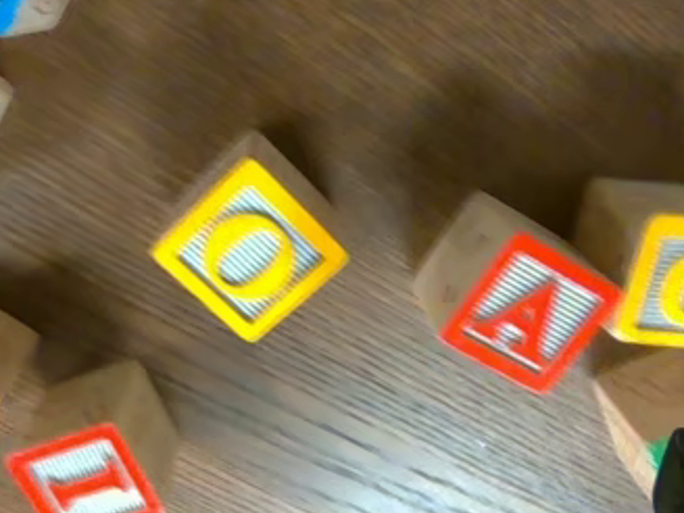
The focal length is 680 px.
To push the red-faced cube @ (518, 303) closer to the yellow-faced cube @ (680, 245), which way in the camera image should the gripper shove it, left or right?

right

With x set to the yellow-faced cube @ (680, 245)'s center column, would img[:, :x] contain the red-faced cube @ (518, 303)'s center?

yes

